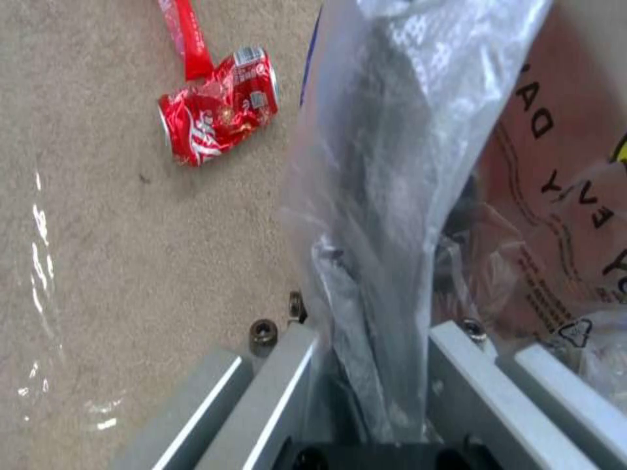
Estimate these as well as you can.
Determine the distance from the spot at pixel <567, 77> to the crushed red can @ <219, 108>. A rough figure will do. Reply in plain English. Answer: The distance is about 31 centimetres.
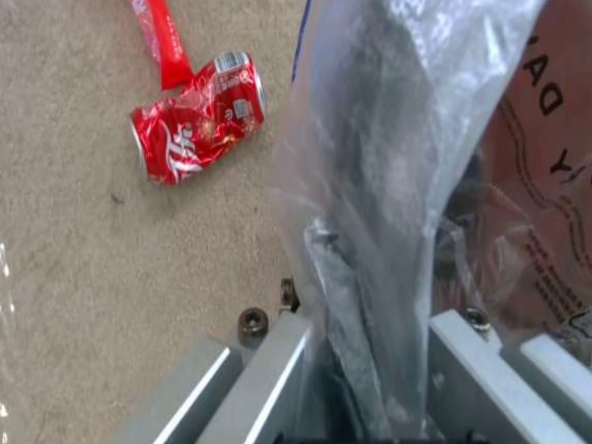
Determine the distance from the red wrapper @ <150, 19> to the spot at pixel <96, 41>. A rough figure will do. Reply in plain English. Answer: The distance is about 6 centimetres.
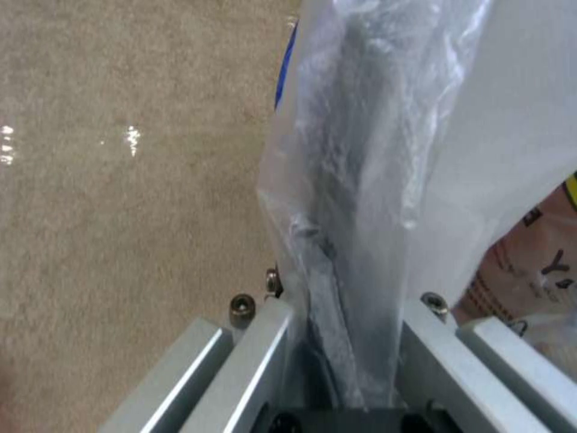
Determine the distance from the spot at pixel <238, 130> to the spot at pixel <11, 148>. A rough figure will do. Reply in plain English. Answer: The distance is about 30 centimetres.
